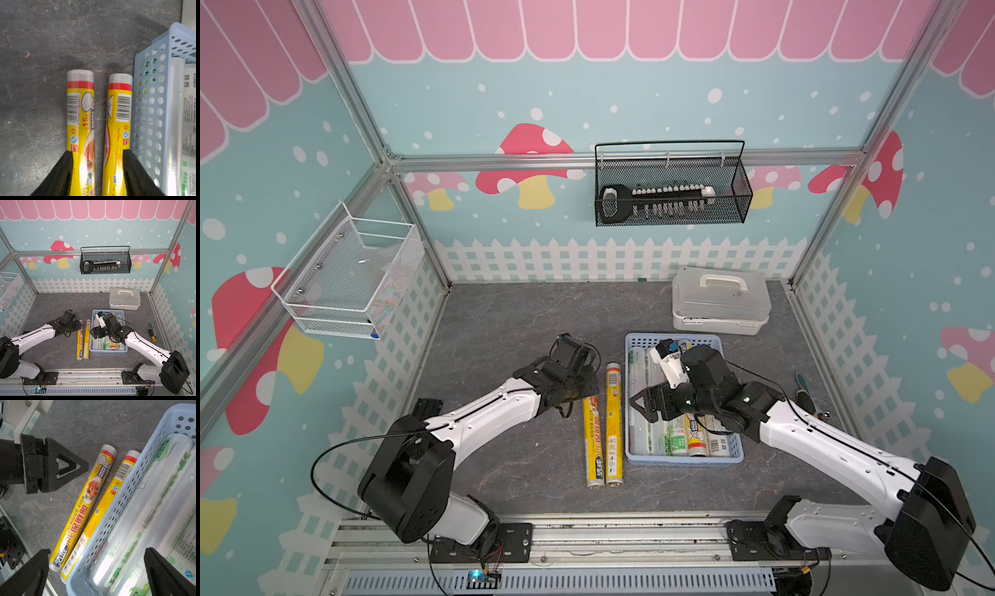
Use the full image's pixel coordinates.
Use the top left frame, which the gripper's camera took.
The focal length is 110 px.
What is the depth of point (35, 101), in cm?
16.0
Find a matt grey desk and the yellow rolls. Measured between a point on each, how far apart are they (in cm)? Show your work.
Matt grey desk: pixel (5, 94), depth ≈ 14.7 cm
Yellow rolls: pixel (84, 129), depth ≈ 14.5 cm
Gap across the image ≈ 11.4 cm
Depth gap = 14.7 − 14.5 = 0.2 cm
Distance = √(gap across the image² + depth gap²) = √(11.4² + 0.2²) = 11.4 cm
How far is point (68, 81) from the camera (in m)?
0.15
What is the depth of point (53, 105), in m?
0.17
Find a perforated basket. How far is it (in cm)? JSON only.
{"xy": [151, 108], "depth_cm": 16.6}
